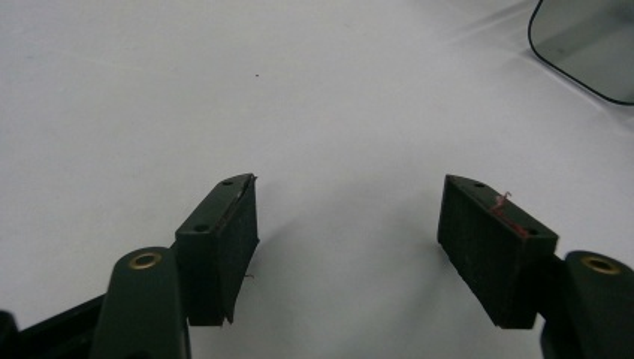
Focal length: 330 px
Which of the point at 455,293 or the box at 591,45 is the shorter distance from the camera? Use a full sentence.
Between the point at 455,293 and the box at 591,45, the lens is nearest to the point at 455,293.
